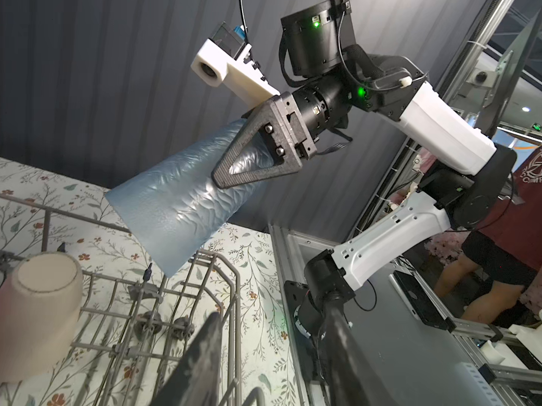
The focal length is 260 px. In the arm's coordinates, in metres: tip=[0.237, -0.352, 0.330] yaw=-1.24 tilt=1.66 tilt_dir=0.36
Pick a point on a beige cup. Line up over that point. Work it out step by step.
Beige cup: pixel (26, 337)
Where the gripper would land: below the image
Offset right in the image ≈ -0.178 m
Offset up in the image ≈ 0.117 m
Image right, in the arm's axes = (cos(yaw), sin(yaw)) = (cos(-1.24), sin(-1.24)) = (0.325, -0.946)
Image up, in the arm's axes = (-sin(yaw), cos(yaw)) = (0.946, 0.325)
Move = offset right × image right + offset up × image up = -0.178 × (0.325, -0.946) + 0.117 × (0.946, 0.325) = (0.053, 0.206) m
Goal = tip + move = (0.237, -0.352) + (0.053, 0.206) = (0.290, -0.146) m
Distance to move = √(0.053² + 0.206²) = 0.213 m
Lined up before the move (within 0.02 m)? 0.213 ≥ 0.02, so no
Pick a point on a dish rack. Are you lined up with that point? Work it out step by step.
Dish rack: pixel (129, 346)
Where the gripper would land: below the image
Offset right in the image ≈ -0.098 m
Offset up in the image ≈ 0.184 m
Image right, in the arm's axes = (cos(yaw), sin(yaw)) = (cos(-1.24), sin(-1.24)) = (0.325, -0.946)
Image up, in the arm's axes = (-sin(yaw), cos(yaw)) = (0.946, 0.325)
Move = offset right × image right + offset up × image up = -0.098 × (0.325, -0.946) + 0.184 × (0.946, 0.325) = (0.142, 0.153) m
Goal = tip + move = (0.237, -0.352) + (0.142, 0.153) = (0.379, -0.199) m
Distance to move = √(0.142² + 0.153²) = 0.209 m
Lined up (within 0.02 m)? 0.209 ≥ 0.02, so no
